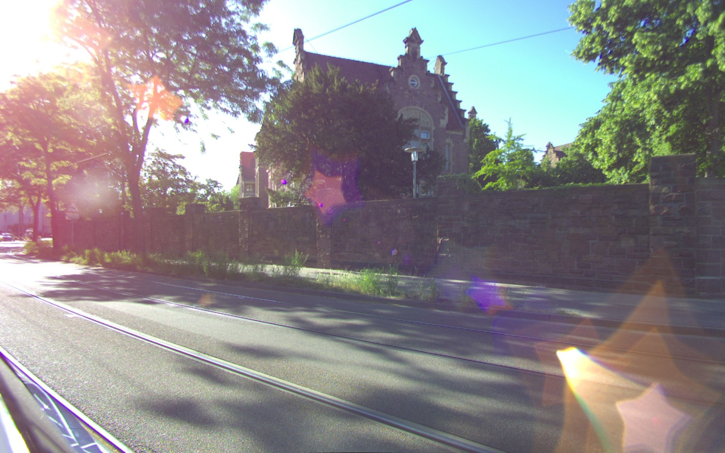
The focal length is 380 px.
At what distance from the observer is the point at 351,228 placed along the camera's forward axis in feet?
41.9

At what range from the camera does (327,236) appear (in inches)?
523

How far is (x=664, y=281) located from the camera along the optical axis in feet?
24.8

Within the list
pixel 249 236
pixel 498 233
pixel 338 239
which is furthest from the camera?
pixel 249 236

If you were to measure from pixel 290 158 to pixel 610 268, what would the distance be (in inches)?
645

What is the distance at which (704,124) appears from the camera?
14.4 meters

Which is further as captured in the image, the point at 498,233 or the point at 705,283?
the point at 498,233

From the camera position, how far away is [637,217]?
7885 mm

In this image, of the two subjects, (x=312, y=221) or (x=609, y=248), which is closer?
(x=609, y=248)

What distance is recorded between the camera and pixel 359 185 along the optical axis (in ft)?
61.0

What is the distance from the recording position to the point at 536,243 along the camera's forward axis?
9082 millimetres

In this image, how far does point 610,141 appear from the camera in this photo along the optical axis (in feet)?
48.1

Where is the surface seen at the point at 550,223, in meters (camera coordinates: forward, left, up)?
(8.92, -4.58, 0.03)

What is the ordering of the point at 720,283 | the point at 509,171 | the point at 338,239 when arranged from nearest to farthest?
1. the point at 720,283
2. the point at 338,239
3. the point at 509,171

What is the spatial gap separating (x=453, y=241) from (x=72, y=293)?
1012cm

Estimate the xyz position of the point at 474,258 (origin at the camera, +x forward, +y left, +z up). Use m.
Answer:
(10.16, -3.16, -0.88)

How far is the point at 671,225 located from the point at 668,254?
553mm

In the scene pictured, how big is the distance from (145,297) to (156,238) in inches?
558

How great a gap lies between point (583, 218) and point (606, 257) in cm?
96

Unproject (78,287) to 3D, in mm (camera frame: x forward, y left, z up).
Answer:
(10939, 8092, -1748)

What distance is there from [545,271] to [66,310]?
10.4 m

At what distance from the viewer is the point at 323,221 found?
13422 millimetres
